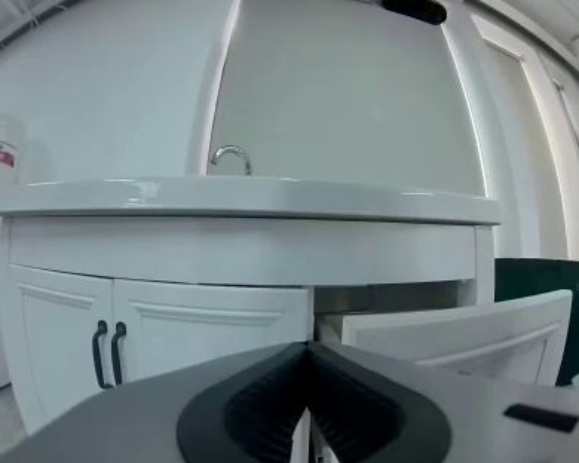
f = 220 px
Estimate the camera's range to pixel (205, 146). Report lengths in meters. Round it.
0.98 meters.

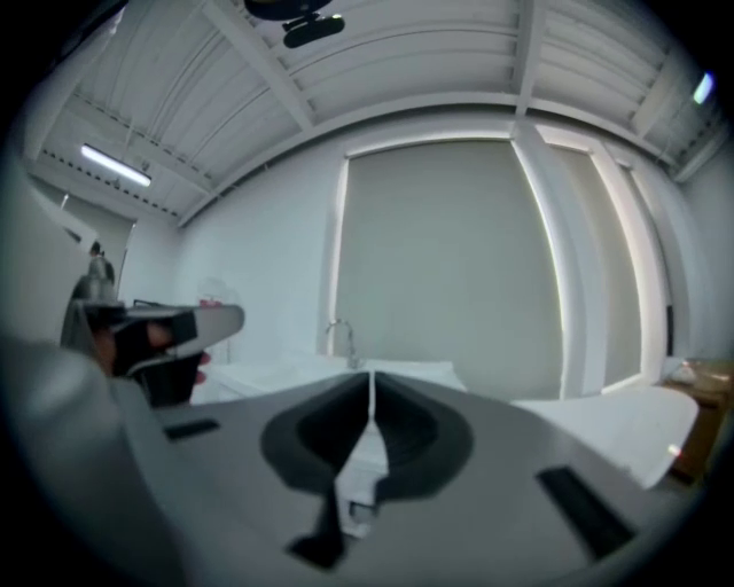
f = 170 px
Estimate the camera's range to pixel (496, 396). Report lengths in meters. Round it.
0.79 meters.

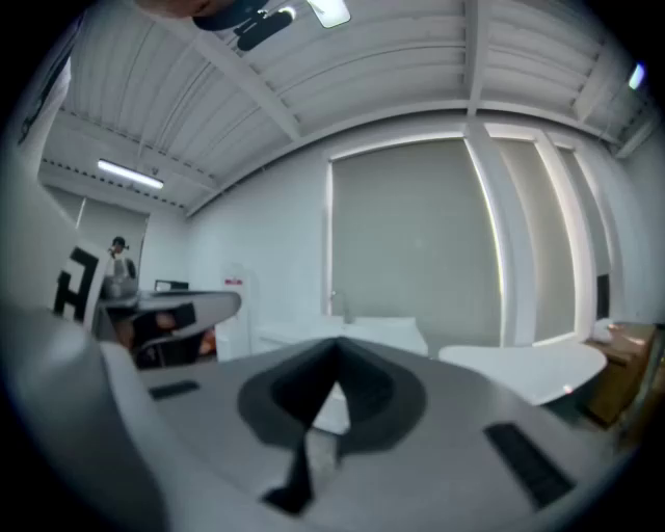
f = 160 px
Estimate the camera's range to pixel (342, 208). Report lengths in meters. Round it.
1.59 meters.

